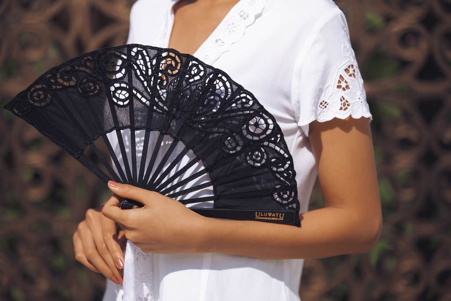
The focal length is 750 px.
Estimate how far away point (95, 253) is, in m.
1.019
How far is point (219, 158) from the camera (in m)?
0.937
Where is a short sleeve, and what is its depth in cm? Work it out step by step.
Pixel: (327, 76)
Edge pixels: (325, 120), (333, 10)
Span in the image = √((333 − 325)² + (120 − 10)²) = 110 px
Actual span ≈ 14.0 cm
Distance = focal length × actual span ÷ span in the image = 750 × 14.0 ÷ 110 = 95.5 cm
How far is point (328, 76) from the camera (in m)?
0.943
